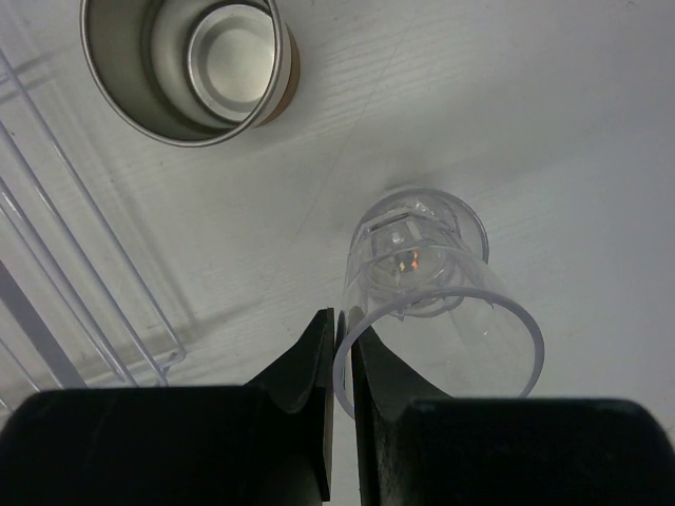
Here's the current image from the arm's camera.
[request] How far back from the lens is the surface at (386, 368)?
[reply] ~8.9 cm
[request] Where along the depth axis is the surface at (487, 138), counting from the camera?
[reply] ~24.0 cm
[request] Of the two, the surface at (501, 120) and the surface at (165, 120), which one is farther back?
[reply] The surface at (501, 120)
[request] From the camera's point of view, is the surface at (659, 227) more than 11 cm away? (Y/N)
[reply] Y
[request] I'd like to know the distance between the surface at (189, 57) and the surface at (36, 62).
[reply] ~9.1 cm
